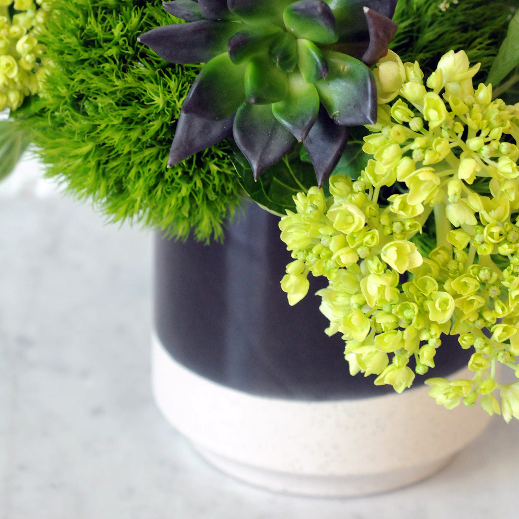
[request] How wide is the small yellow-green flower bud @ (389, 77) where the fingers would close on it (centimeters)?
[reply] ~0.9 centimeters.
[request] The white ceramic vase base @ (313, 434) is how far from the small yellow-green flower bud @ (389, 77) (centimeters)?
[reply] ~16.7 centimeters.
